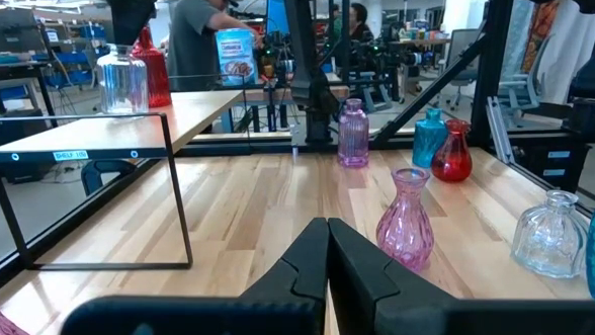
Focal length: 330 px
Between point x=45, y=288 and point x=449, y=20, what's closest to the camera? Answer: point x=45, y=288
How far is point x=381, y=229 from point x=115, y=258? Answer in cm. Round it. Answer: approx. 33 cm
i need the depth for point x=112, y=214
Answer in cm. Round it. Answer: approx. 52 cm
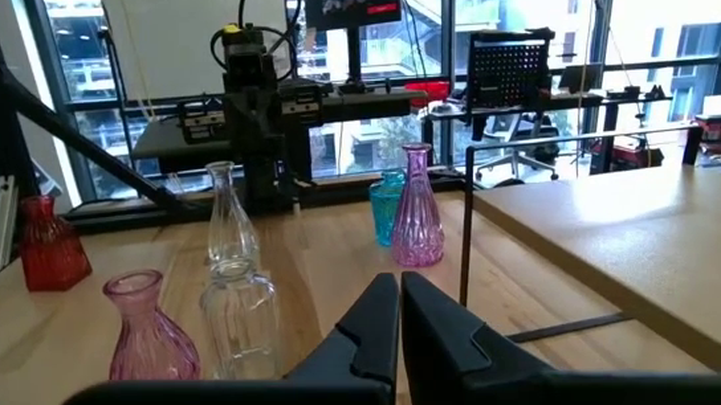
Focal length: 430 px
Between point x=1, y=66 and point x=642, y=223, what's closest to the camera? Answer: point x=642, y=223
How far is point x=220, y=347 from point x=642, y=223? Answer in cm. Round it. Answer: approx. 30 cm
i need the depth for point x=248, y=70
Answer in cm. Round it. Answer: approx. 57 cm
